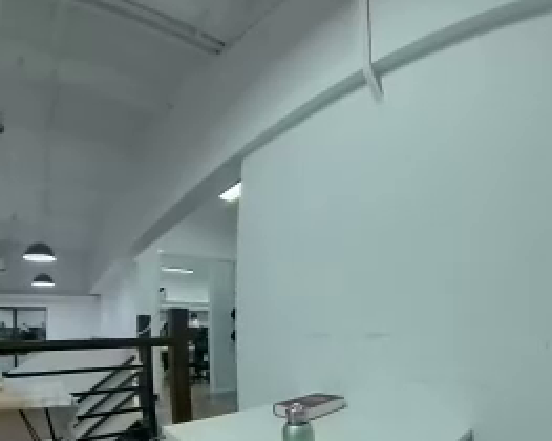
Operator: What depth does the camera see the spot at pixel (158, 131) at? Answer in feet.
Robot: 13.5 feet
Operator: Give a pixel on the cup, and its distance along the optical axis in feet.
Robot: (299, 439), 1.9 feet
